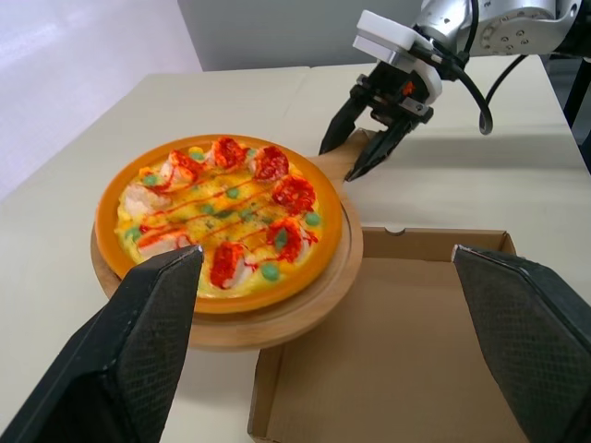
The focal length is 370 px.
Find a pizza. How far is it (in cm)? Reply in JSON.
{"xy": [235, 198], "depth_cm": 24.5}
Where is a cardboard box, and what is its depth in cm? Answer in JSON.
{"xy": [392, 369], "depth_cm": 26.0}
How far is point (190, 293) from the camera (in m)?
0.089
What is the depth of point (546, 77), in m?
0.520
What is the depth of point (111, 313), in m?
0.064
